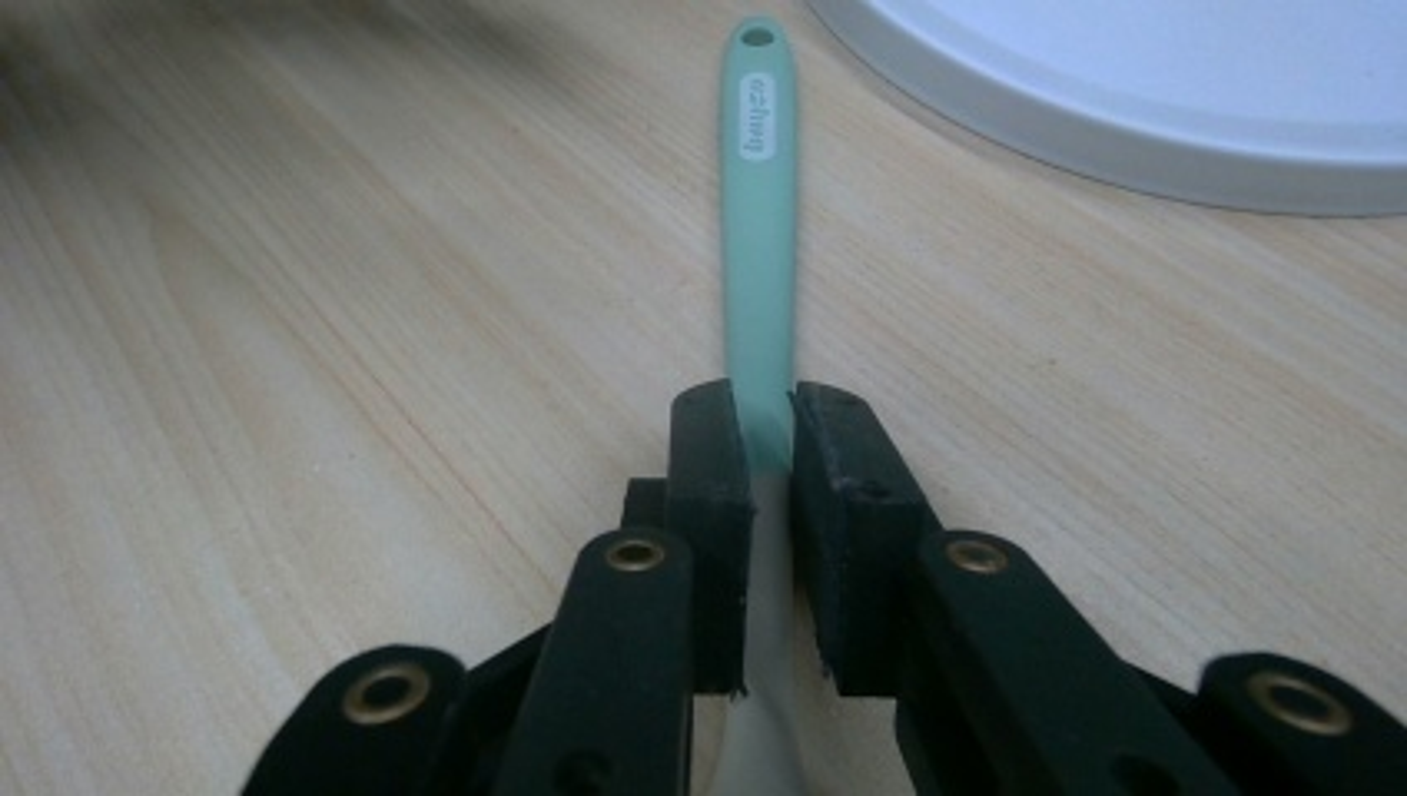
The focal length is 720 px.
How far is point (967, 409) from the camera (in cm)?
11.9
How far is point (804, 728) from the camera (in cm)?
8.6
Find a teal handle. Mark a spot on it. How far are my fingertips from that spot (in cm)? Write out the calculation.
Where the fingertips would meet: at (759, 439), depth: about 11.2 cm
Teal handle: at (758, 74), depth: about 14.5 cm
Ahead = object depth - fingertip depth = 14.5 - 11.2 = 3.3 cm
Right of the fingertips: about 0.2 cm
Down from the fingertips: about -7.2 cm
Total distance = sqrt(ahead^2 + right^2 + down^2) = sqrt(3.3^2 + 0.2^2 + (-7.2)^2) = 7.9 cm
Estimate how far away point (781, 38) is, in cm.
15.3
